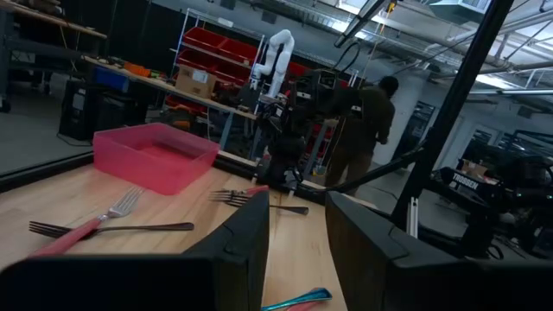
Can you estimate how far the spot at x=289, y=231 is from the spot at x=48, y=61, in m?
Approx. 4.03 meters
depth of the spot at x=29, y=84
In m, please.
Approx. 3.51 meters
Between the spot at x=48, y=61 and the spot at x=49, y=166, what's closest to the camera?
The spot at x=49, y=166
Where along the depth axis is the spot at x=289, y=231, counting from the camera, in m?
Approx. 0.56 meters
